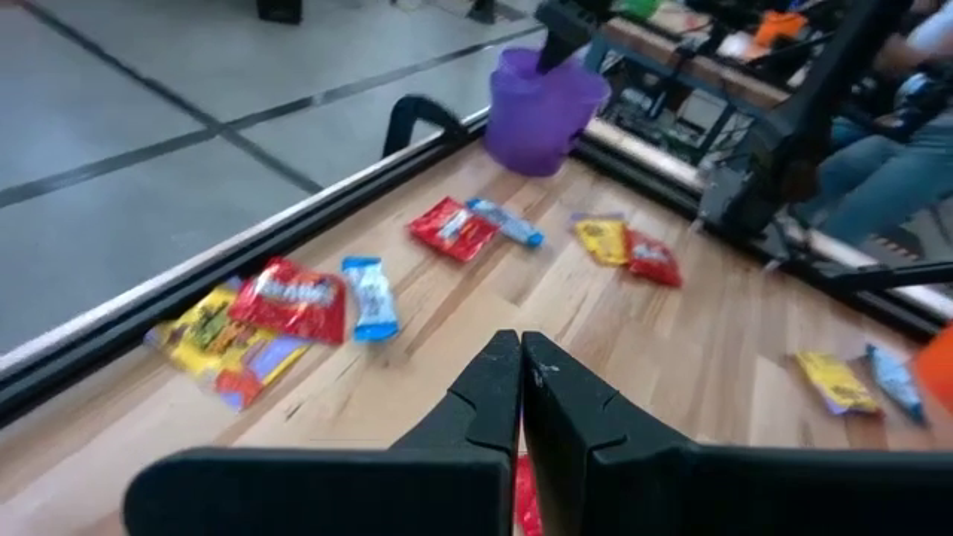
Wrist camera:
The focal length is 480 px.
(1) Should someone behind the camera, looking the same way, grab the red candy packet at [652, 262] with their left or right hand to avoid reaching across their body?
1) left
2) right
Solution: 2
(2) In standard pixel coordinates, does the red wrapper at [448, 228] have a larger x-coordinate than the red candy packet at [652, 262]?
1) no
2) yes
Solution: 1
